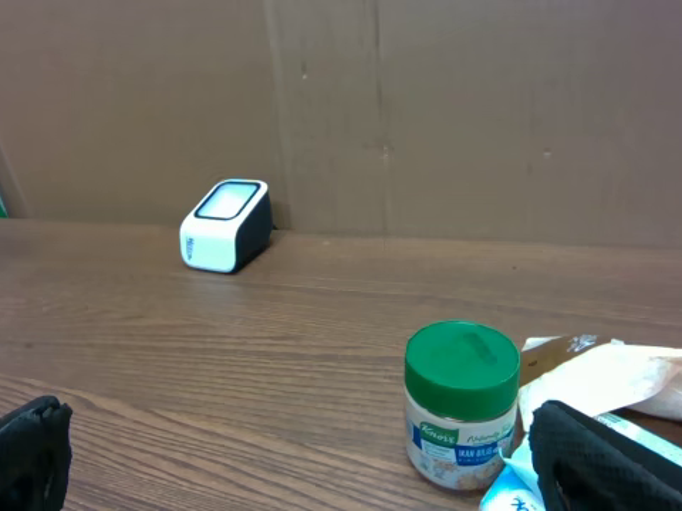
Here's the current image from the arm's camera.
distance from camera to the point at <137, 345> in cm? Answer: 45.0 centimetres.
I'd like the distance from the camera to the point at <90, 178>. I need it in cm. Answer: 81.7 centimetres.
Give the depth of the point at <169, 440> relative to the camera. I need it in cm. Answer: 33.5 centimetres.
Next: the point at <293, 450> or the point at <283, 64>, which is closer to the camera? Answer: The point at <293, 450>.
